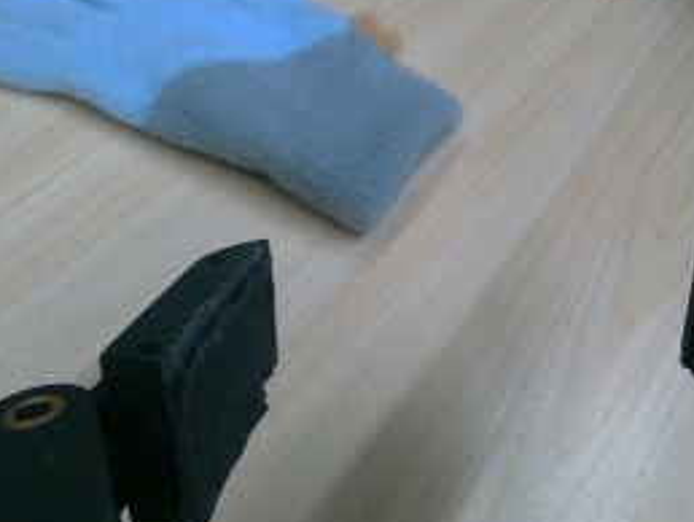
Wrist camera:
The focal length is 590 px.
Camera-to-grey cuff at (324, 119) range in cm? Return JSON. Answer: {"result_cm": 15}
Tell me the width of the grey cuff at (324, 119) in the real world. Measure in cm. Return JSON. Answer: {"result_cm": 6}
